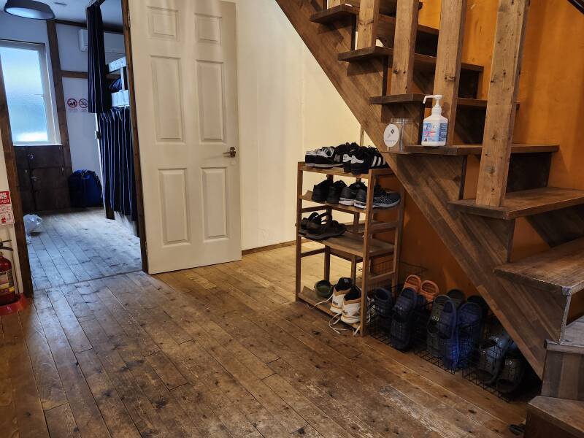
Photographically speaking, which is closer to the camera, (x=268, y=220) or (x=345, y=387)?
(x=345, y=387)

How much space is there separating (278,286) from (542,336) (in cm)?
183

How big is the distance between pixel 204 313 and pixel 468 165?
1.71 meters

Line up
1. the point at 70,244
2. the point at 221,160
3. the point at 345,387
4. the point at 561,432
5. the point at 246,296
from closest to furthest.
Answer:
the point at 561,432
the point at 345,387
the point at 246,296
the point at 221,160
the point at 70,244

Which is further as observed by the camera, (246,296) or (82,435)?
(246,296)

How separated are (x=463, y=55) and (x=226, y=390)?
202 centimetres

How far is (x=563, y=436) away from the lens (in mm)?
1207

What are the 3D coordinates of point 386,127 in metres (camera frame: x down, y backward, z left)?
(-0.37, -1.62, -0.38)

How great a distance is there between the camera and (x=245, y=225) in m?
3.60

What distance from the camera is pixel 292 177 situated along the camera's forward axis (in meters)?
3.82

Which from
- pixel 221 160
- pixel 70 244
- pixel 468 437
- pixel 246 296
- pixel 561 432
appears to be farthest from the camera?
pixel 70 244

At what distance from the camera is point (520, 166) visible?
1.68m

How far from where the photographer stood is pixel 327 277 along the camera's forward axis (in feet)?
8.89

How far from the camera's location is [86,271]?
3.19m

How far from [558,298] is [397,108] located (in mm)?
872

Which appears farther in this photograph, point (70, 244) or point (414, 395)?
point (70, 244)

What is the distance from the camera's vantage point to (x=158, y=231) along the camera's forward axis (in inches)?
121

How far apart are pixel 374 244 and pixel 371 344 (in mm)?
562

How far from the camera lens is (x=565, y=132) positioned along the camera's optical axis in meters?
1.74

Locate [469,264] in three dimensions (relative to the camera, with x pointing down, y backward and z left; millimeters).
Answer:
(164, -1453, -638)

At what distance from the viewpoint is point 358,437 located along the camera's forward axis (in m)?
1.46

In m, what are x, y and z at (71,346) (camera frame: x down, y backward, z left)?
(0.66, -2.08, 1.13)

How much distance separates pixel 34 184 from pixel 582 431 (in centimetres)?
624
